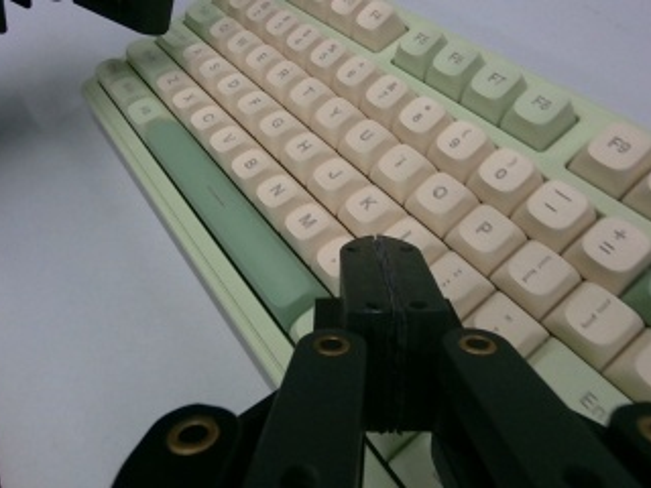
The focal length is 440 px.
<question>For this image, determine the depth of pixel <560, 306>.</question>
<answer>11.8 cm.</answer>
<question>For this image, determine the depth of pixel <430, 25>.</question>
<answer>17.7 cm.</answer>
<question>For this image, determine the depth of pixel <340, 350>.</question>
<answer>7.0 cm.</answer>
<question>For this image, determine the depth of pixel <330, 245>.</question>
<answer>14.3 cm.</answer>
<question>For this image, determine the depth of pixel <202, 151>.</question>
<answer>18.6 cm.</answer>
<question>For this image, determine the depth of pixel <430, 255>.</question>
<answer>13.3 cm.</answer>
